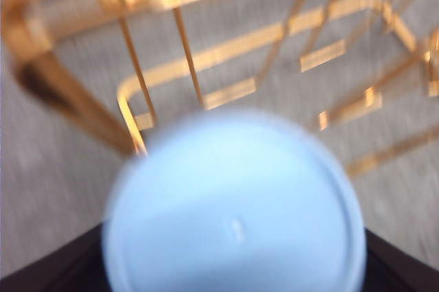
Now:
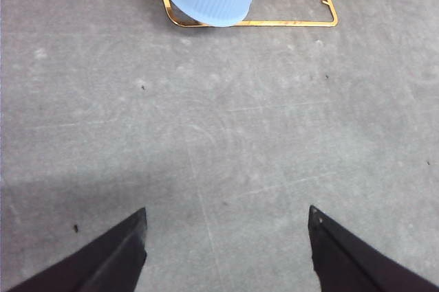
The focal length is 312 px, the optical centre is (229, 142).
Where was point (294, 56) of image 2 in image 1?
[390, 218]
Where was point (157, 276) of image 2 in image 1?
out of view
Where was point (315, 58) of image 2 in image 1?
[428, 207]
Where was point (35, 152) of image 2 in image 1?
out of view
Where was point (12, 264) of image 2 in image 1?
out of view
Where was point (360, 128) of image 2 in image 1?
out of view
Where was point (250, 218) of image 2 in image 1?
out of view
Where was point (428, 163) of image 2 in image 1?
out of view
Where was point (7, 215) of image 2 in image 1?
out of view
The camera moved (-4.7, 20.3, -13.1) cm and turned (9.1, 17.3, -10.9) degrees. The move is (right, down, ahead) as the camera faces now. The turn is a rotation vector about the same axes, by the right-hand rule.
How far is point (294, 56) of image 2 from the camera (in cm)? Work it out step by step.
In image 1: (390, 218)
Lens distortion: small
Without the rotation = (390, 218) rotated by (-9.1, -17.3, 10.9) degrees = (269, 283)
Parallax in y = 283 - 56 = 227 px
Pixels from centre = 283 - 142 = 141 px
Depth = (focal length * move down - pixels from centre * move ahead) / parallax = (312 * 20.3 - 141 * (-13.1)) / 227 = (6333.6 - (-1847.1)) / 227 = 8180.7 / 227 = 36.0 cm
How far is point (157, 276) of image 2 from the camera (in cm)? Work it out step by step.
In image 1: out of view, so can't triangulate
Estimated depth ≈ 22.5 cm
